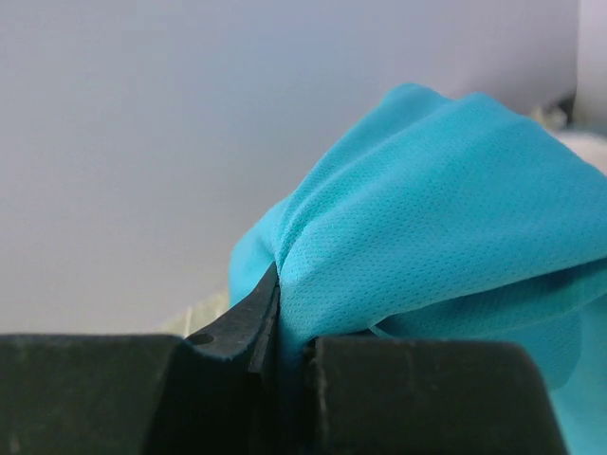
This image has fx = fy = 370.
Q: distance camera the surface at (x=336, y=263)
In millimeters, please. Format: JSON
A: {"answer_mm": 87}
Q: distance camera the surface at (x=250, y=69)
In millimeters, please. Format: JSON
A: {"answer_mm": 259}
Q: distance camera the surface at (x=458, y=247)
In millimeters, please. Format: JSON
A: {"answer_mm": 83}
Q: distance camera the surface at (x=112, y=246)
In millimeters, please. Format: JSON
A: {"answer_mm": 370}
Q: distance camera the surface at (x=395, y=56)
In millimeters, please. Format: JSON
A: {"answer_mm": 282}
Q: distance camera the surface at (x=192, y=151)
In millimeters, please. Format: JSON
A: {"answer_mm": 302}
